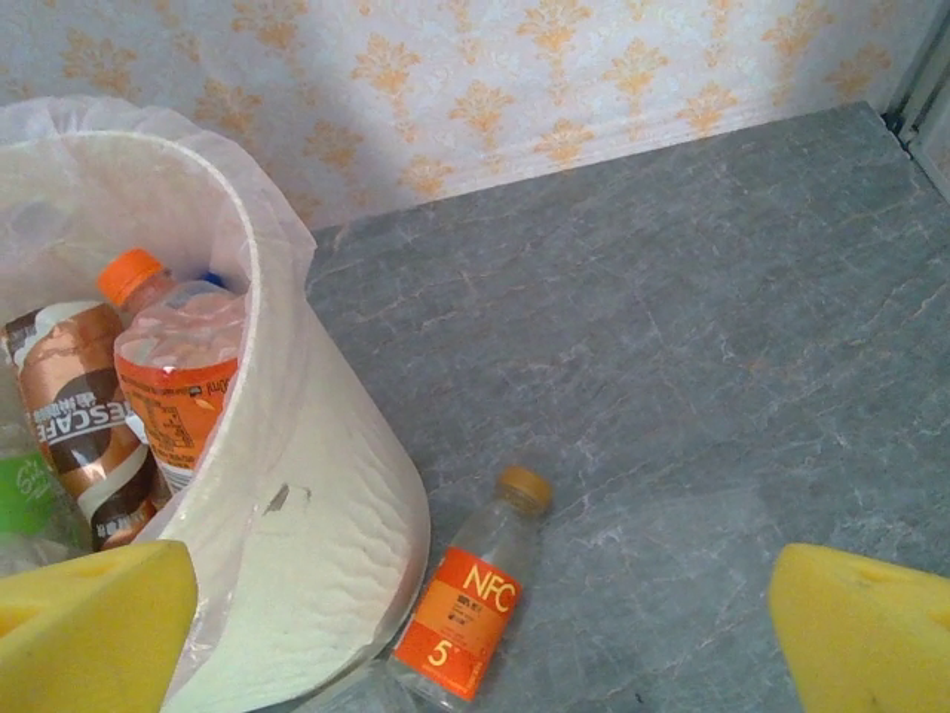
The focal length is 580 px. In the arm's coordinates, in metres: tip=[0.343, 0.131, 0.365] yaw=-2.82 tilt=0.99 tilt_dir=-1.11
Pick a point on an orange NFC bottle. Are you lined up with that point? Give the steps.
Orange NFC bottle: at (471, 587)
Going straight down, the gripper lands at: (593, 657)
Offset right in the picture ~ -0.070 m
Offset up in the picture ~ 0.039 m
Picture right, in the arm's axes = (cos(yaw), sin(yaw)) = (cos(-2.82), sin(-2.82)) = (-0.949, -0.316)
Picture up, in the arm's axes = (-sin(yaw), cos(yaw)) = (0.316, -0.949)
Move = offset right * picture right + offset up * picture up = -0.070 * (-0.949, -0.316) + 0.039 * (0.316, -0.949) = (0.079, -0.015) m
Goal = tip + move = (0.343, 0.131) + (0.079, -0.015) = (0.422, 0.116) m
Length of the move = sqrt(0.079**2 + (-0.015)**2) = 0.080 m
Lined up (within 0.02 m)? 0.080 >= 0.02, so no
